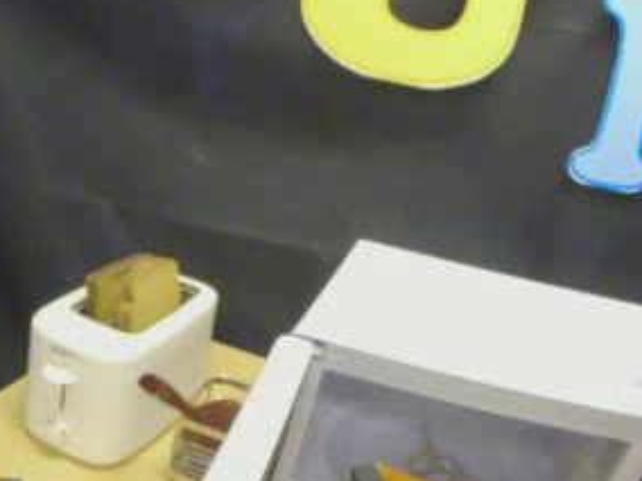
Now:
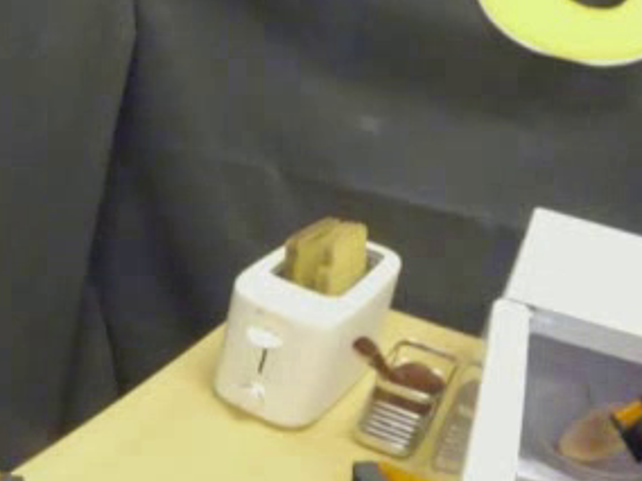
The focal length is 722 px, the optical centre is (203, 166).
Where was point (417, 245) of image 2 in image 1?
[245, 279]
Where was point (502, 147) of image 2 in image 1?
[337, 177]
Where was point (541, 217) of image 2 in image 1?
[361, 249]
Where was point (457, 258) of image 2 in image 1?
[294, 291]
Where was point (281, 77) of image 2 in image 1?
[108, 110]
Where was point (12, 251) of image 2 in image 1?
out of view
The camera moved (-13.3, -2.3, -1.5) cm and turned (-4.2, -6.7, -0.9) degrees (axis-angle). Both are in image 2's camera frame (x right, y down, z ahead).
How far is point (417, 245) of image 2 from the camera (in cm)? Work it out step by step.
In image 1: (245, 279)
Lens distortion: too large to triangulate
Estimated depth ~ 105.7 cm
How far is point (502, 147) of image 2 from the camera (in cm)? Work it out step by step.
In image 1: (337, 177)
Lens distortion: too large to triangulate
Estimated depth ~ 98.0 cm
